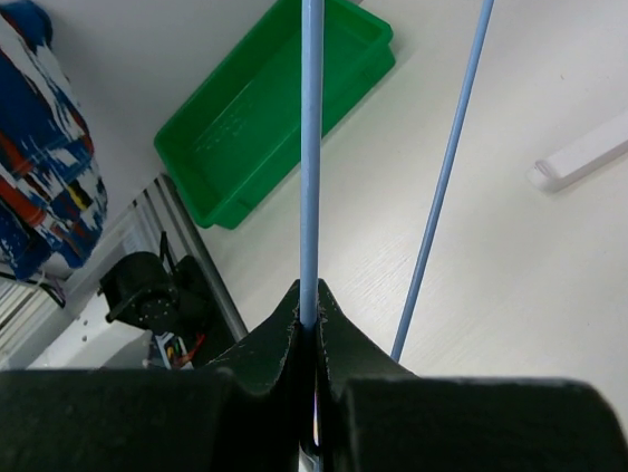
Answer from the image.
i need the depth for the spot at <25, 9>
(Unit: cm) About 52.4 cm
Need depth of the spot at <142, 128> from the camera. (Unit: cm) About 73.0 cm
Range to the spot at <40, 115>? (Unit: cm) About 49.1 cm
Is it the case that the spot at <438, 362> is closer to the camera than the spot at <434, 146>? Yes
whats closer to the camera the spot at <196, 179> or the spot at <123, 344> The spot at <123, 344>
